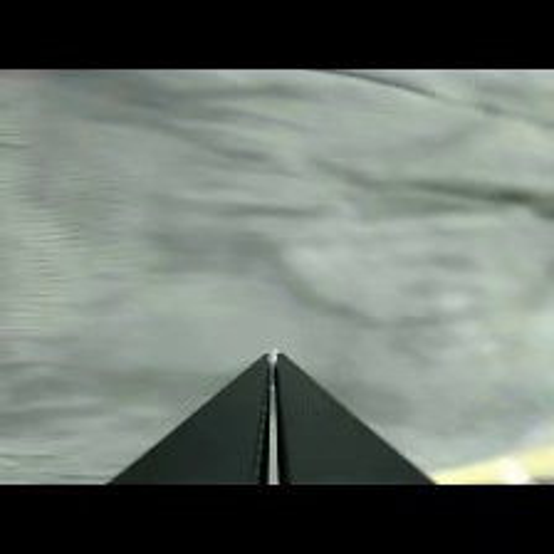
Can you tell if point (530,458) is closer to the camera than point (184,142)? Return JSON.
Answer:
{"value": false}
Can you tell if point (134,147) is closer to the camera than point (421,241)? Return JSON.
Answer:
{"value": true}
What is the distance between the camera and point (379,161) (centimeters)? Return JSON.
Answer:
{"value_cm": 33.6}
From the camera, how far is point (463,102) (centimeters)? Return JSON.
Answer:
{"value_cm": 34.8}
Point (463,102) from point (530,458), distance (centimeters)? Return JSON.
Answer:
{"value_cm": 23.2}
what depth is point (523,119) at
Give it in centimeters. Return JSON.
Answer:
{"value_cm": 36.3}
